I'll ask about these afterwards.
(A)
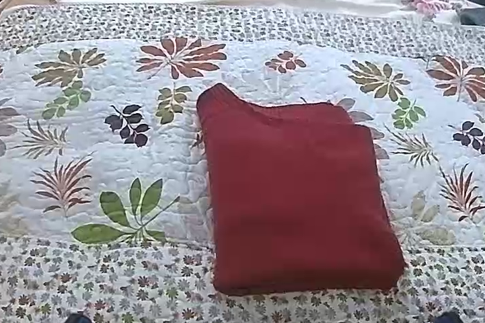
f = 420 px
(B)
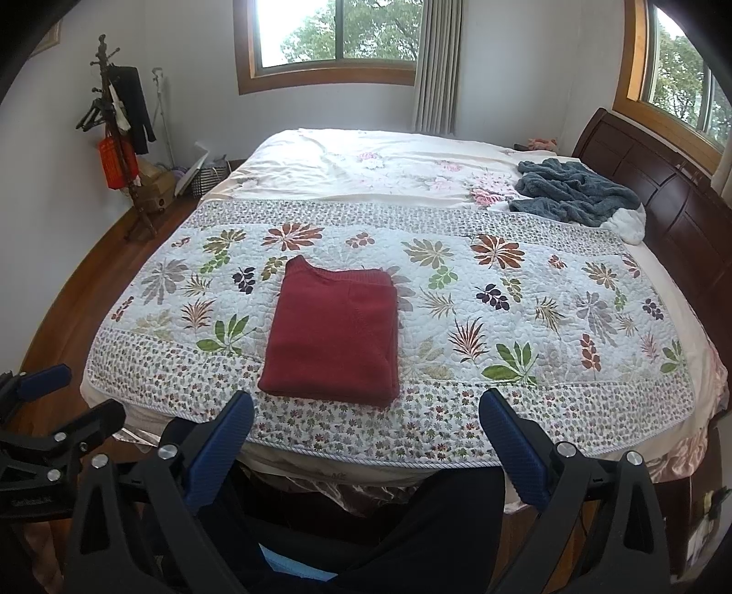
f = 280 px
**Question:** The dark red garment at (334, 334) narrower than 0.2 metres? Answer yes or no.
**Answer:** no

